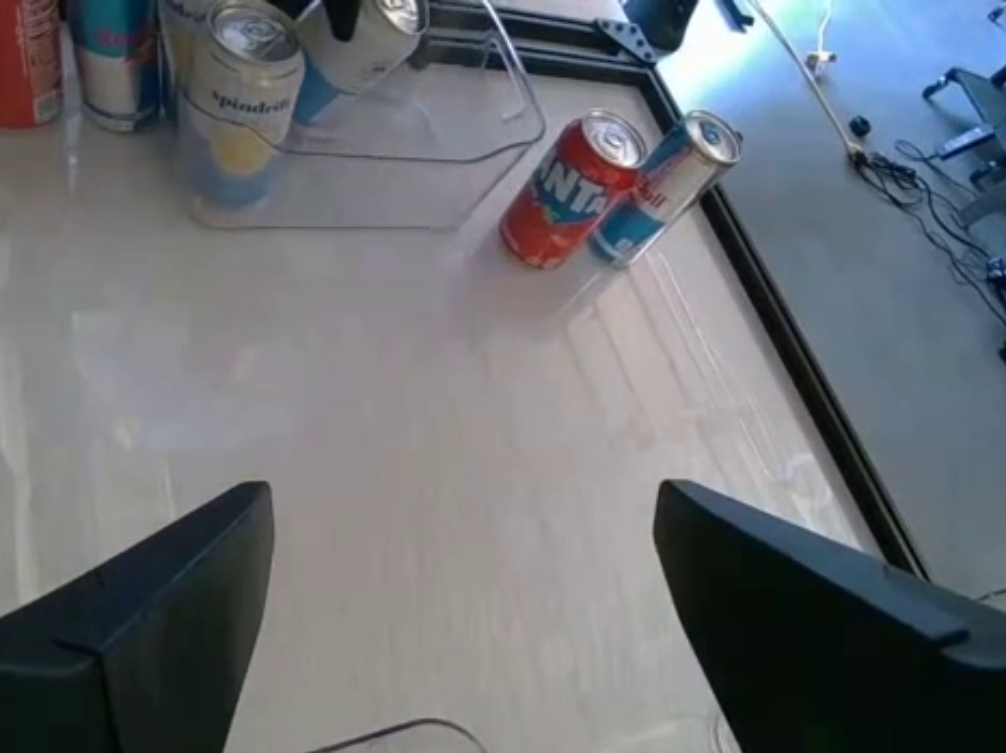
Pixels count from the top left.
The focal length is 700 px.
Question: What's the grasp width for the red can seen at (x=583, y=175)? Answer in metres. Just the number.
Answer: 0.060

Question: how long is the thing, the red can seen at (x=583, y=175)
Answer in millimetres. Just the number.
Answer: 130

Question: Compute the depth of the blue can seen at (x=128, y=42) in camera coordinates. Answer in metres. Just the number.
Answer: 0.435

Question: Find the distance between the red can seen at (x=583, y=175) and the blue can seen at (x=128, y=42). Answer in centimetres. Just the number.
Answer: 31.6

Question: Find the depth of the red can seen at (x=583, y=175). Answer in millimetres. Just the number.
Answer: 501

